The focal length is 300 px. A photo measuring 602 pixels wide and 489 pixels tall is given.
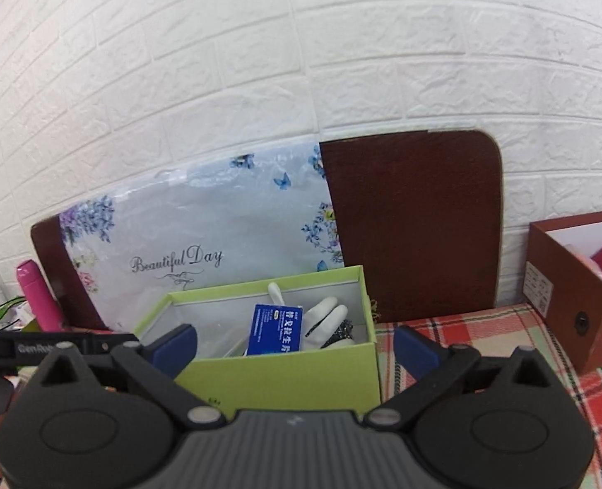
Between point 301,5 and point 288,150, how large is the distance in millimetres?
185

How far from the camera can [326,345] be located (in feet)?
1.119

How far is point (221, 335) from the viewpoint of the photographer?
42.1cm

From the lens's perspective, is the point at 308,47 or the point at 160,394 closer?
the point at 160,394

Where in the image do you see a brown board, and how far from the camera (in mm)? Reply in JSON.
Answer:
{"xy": [413, 220], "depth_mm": 345}

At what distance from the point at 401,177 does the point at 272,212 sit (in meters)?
0.158

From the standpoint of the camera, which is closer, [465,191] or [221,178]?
[465,191]

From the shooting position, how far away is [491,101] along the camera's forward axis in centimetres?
29.2

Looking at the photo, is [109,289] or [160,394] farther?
[109,289]

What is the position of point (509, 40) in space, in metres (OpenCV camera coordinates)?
(0.260, -0.254, 0.252)

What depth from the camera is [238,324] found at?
0.413 m

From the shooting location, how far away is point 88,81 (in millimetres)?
352

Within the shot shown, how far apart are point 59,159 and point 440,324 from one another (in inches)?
26.38

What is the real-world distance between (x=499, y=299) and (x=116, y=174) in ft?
2.032

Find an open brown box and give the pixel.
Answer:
(575, 282)

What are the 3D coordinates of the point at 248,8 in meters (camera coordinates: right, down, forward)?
(-0.062, -0.290, 0.292)

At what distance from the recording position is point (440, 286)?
0.371 metres

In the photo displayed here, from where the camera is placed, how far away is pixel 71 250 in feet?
1.491

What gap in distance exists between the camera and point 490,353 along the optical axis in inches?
11.34
